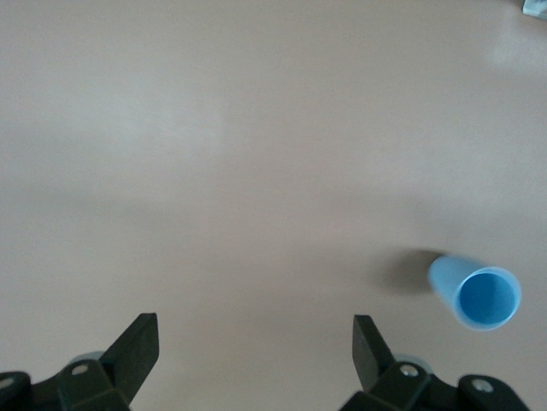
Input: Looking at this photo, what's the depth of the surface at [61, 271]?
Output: Its depth is about 51.0 cm.
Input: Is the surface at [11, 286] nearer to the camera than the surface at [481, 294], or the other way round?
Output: The surface at [481, 294].
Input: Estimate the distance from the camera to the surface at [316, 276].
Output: It's roughly 50.0 cm from the lens.
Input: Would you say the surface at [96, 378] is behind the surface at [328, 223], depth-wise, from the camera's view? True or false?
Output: false
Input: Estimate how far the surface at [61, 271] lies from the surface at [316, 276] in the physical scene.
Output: They're about 39.5 cm apart.
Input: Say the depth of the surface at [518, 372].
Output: Approximately 51.2 cm.
